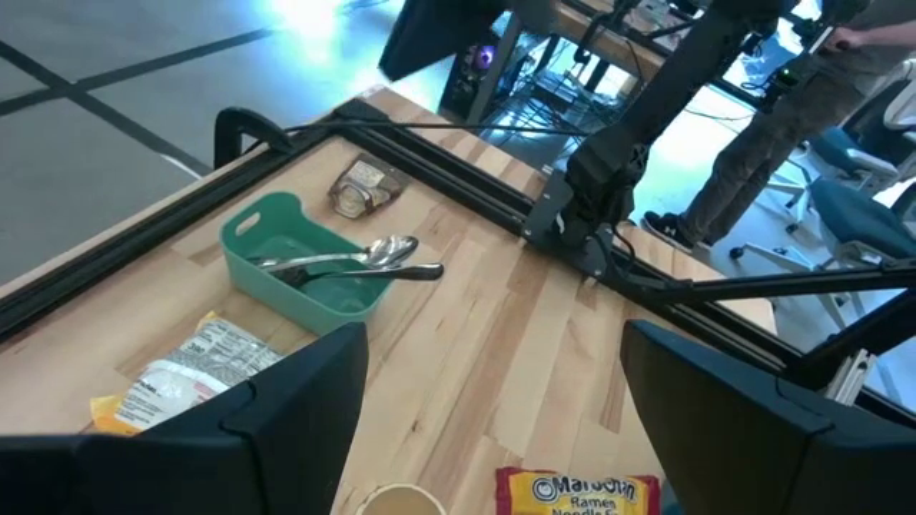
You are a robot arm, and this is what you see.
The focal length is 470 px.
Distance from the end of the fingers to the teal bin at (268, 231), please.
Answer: 42.4cm
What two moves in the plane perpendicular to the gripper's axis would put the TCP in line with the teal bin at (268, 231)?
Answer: Left by 21.0cm / down by 7.7cm
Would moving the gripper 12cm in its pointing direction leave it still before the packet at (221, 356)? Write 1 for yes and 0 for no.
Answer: 1
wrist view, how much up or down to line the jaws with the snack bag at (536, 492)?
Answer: Down by 25.1cm
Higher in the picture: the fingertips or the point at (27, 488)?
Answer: The fingertips
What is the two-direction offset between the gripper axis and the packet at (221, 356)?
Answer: Left by 19.3cm / down by 13.2cm
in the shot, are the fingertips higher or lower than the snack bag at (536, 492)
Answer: Higher
